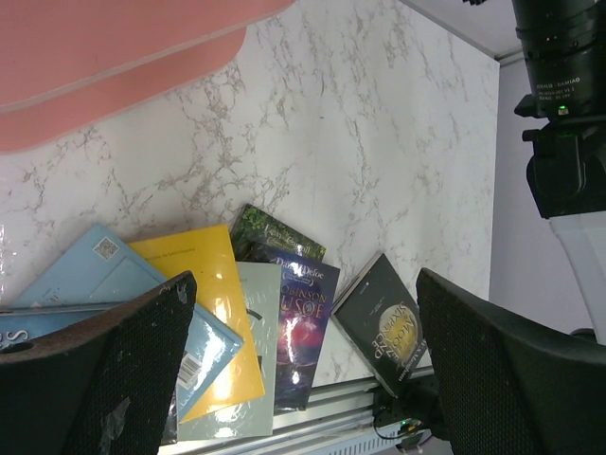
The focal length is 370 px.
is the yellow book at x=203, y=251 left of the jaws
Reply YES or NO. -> YES
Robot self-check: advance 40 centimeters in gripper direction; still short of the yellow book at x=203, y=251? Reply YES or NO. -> NO
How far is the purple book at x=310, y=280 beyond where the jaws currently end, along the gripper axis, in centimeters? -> 21.0
